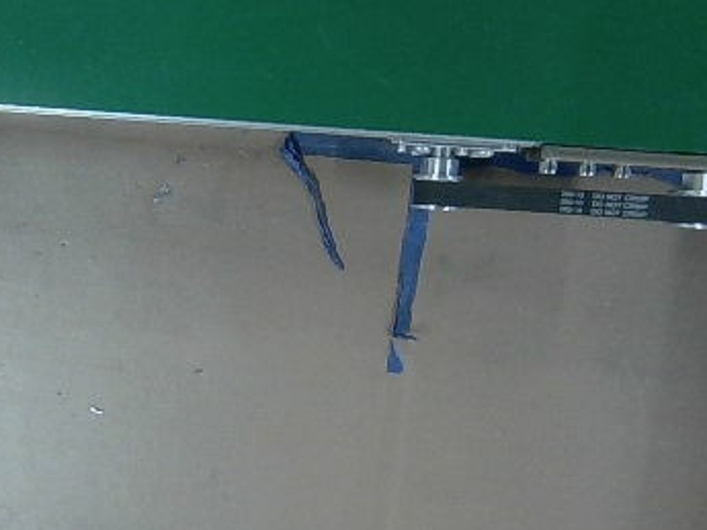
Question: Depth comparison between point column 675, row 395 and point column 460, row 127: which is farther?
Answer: Point column 675, row 395

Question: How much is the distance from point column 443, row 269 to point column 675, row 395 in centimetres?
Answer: 12.4 centimeters

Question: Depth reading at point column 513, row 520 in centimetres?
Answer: 45.9 centimeters

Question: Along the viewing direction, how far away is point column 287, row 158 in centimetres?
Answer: 43.9 centimeters

